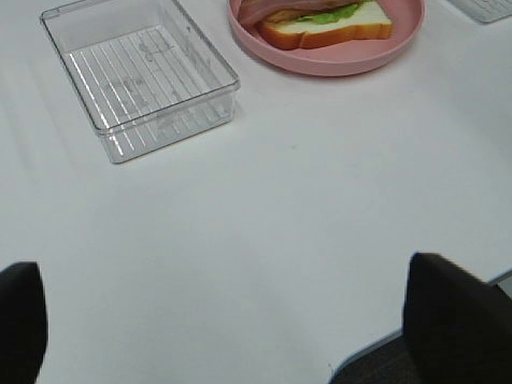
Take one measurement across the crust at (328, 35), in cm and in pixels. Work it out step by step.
Real span: about 13.6 cm
Opposite edges: (260, 35), (388, 36)
Span in the image = sqrt((388 - 260)^2 + (36 - 35)^2) = 128 px
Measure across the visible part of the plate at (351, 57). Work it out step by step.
Real span: about 20.6 cm
Opposite edges: (228, 12), (424, 12)
Span in the image = 424 - 228 = 196 px
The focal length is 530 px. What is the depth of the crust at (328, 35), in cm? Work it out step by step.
Depth = focal length * real span / span in the image = 530 * 13.6 / 128 = 56.3 cm
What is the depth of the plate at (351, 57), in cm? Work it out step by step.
Depth = focal length * real span / span in the image = 530 * 20.6 / 196 = 55.7 cm
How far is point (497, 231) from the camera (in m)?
0.415
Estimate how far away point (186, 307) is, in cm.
37.8
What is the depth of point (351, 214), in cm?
42.8
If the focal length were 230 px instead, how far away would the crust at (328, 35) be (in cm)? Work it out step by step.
Depth = focal length * real span / span in the image = 230 * 13.6 / 128 = 24.4 cm
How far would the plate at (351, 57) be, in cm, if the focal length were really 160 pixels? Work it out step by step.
Depth = focal length * real span / span in the image = 160 * 20.6 / 196 = 16.8 cm
